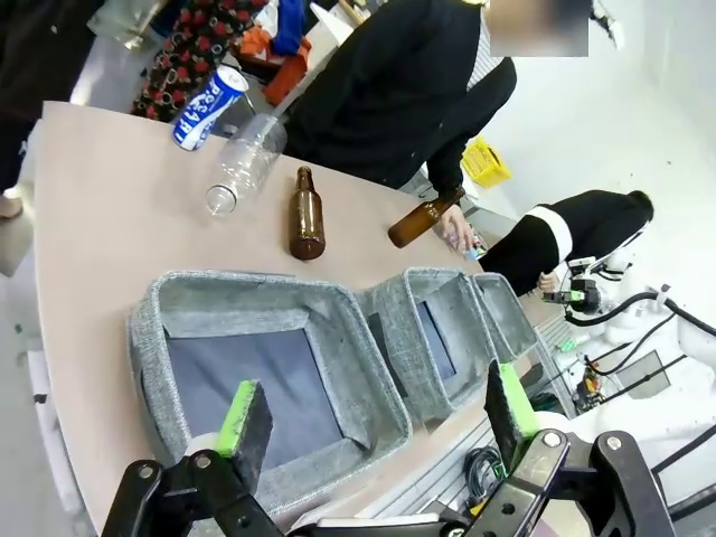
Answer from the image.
1. Please verify whether the lens is less than 2 ft from the Bottle basket near x=225, y=293. Write 1 for yes and 0 for no.
1
2. Please verify whether the lens is less than 6.2 ft from the spot at x=590, y=76. Write 1 for yes and 0 for no.
0
3. Please verify whether the lens is less than 8 ft from the spot at x=385, y=178. Write 1 for yes and 0 for no.
1
4. Please verify whether the lens is less than 13 ft from the spot at x=562, y=368. Write 1 for yes and 0 for no.
1
